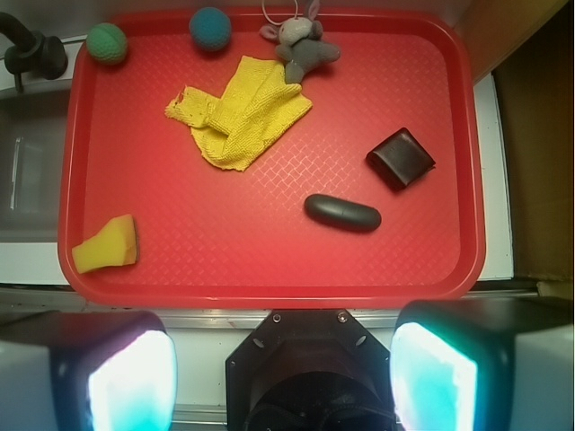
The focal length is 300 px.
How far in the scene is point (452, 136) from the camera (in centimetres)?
30.2

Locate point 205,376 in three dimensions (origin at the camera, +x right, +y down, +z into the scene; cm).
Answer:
(-6.9, 16.0, 29.7)

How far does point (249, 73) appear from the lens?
296 mm

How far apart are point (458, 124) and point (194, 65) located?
11.24 inches

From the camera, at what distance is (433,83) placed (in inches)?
12.04

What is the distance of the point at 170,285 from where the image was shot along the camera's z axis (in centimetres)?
29.7

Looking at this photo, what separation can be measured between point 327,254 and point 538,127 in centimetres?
23.5

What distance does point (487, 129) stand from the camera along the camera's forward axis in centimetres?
30.7

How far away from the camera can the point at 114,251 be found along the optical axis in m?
0.28

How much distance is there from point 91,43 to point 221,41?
0.14 m

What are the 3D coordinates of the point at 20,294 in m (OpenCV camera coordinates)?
(-0.287, 0.085, 0.312)

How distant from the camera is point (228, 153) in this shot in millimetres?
289

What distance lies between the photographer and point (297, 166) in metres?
0.30

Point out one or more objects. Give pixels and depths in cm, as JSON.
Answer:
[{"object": "black block", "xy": [401, 159], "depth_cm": 27.8}, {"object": "red tray", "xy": [269, 278], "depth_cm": 29.5}, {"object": "plastic pickle", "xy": [342, 213], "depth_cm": 28.2}, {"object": "yellow cloth", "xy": [241, 117], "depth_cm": 28.6}]

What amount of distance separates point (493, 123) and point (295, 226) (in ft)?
0.81
